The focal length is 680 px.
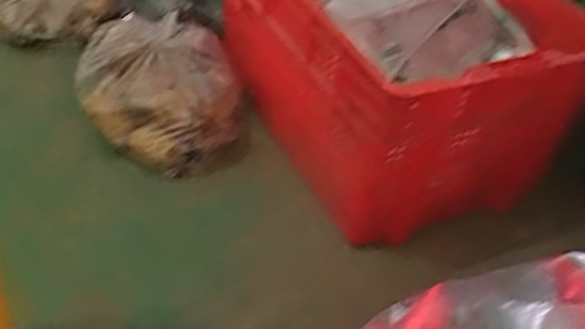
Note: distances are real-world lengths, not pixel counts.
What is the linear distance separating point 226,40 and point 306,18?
361 millimetres

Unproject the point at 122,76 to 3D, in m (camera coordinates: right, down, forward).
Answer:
(-0.289, -0.148, 1.125)

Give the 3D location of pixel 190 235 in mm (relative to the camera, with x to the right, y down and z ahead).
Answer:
(-156, 109, 1027)

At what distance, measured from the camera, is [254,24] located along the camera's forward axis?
45.70 inches

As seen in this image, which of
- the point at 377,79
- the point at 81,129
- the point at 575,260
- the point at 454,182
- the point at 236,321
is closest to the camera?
the point at 575,260

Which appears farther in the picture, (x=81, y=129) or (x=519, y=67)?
(x=81, y=129)

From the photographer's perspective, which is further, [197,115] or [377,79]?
[197,115]

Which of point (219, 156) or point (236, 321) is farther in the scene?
point (219, 156)

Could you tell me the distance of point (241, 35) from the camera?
122.7cm

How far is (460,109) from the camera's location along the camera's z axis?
908 mm

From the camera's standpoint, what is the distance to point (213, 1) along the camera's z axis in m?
1.372

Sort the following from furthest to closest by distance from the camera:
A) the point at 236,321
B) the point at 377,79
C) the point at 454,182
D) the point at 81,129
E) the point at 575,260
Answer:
the point at 81,129 → the point at 454,182 → the point at 236,321 → the point at 377,79 → the point at 575,260

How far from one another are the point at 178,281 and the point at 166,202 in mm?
154

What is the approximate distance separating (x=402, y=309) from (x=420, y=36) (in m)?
0.578

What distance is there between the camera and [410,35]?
114.7 cm

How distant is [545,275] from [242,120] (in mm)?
705

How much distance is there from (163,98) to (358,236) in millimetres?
378

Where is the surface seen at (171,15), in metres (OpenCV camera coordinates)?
(-0.223, -0.273, 1.222)

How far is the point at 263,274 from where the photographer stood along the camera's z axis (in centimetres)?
96.8

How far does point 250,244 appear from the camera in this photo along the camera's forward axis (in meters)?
1.016

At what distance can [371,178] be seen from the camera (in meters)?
0.972

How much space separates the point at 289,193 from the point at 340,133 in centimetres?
18.9

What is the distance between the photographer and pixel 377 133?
88.4 cm
